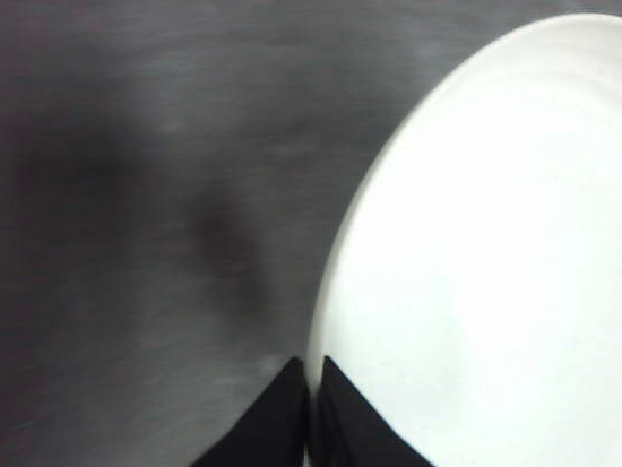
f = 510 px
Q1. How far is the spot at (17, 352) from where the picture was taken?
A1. 9.7 inches.

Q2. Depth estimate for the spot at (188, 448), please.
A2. 10.3 inches.

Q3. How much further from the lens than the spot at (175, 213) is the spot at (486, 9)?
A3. 6.4 inches.

